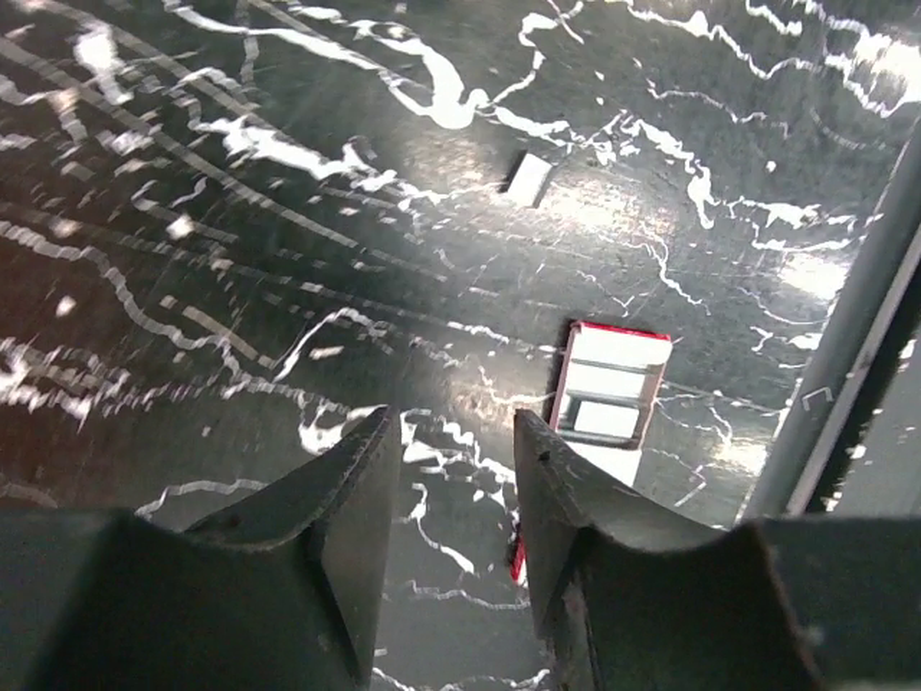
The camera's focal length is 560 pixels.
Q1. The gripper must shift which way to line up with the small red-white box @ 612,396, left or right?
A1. Right

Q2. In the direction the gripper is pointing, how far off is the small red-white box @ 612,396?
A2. 5.0 centimeters

